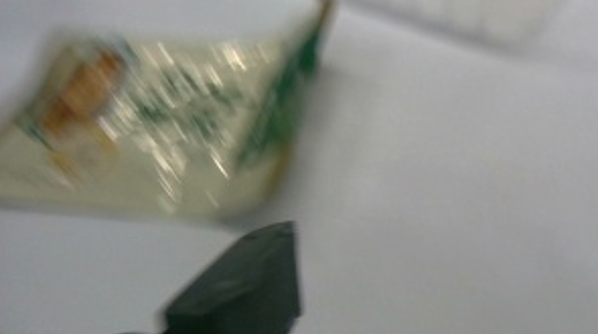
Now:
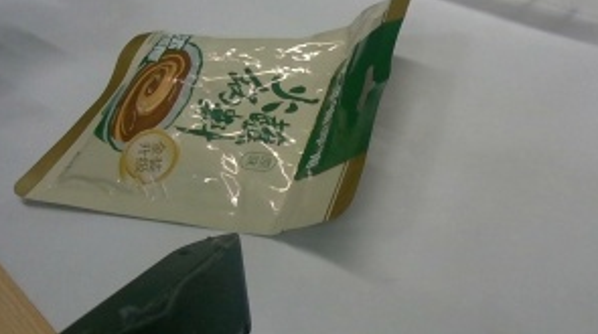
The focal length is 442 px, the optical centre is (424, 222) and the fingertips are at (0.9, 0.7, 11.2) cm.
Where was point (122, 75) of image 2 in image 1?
[56, 78]
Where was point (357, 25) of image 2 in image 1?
[292, 39]
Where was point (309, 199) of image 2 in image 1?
[245, 191]
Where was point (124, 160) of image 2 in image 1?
[60, 158]
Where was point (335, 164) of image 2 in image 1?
[268, 161]
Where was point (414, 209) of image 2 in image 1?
[341, 200]
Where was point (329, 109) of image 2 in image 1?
[266, 113]
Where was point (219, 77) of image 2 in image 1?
[158, 83]
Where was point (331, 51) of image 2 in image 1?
[269, 63]
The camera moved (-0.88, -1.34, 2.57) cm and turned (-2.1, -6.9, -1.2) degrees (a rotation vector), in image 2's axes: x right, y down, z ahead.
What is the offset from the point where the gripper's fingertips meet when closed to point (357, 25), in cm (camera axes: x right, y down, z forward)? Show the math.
Match in image 1: (292, 39)
Lens distortion: small
With the camera's turn undone = (292, 39) rotated by (2.1, 6.9, 1.2) degrees = (351, 23)
Parallax in x = 351 - 357 = -6 px, too small to triangulate
Estimated depth ≈ 23.2 cm
Right of the camera = (x - centre x) × depth / focal length = (357 - 424) × 23.2 / 442 = -3.5 cm
Down from the camera = (y - centre y) × depth / focal length = (25 - 222) × 23.2 / 442 = -10.3 cm
From the fingertips = (right, down, depth) - fingertips = (-3.5, -10.3, 23.2) - (0.9, 0.7, 11.2) = (-4.4, -11.0, 12.0) cm
If I closed now, would that point be between the fingertips? no
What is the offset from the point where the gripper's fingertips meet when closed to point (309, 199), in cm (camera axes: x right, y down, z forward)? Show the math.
Match in image 1: (245, 191)
Lens distortion: small
With the camera's turn undone = (245, 191) rotated by (2.1, 6.9, 1.2) degrees = (305, 173)
Parallax in y = 173 - 199 = -26 px
Pixels from centre = 173 - 222 = -49 px
Depth = (focal length × move down - pixels from centre × move ahead) / parallax = (442 × (-1.34) - (-49) × 2.57) / (-26) = (-592.28 - (-125.93)) / (-26) = -466.35 / (-26) = 17.9 cm
Right of the camera = (x - centre x) × depth / focal length = (309 - 424) × 17.9 / 442 = -4.7 cm
Down from the camera = (y - centre y) × depth / focal length = (199 - 222) × 17.9 / 442 = -0.9 cm
From the fingertips = (right, down, depth) - fingertips = (-4.7, -0.9, 17.9) - (0.9, 0.7, 11.2) = (-5.6, -1.6, 6.7) cm
If I closed now, would that point be between the fingertips? no
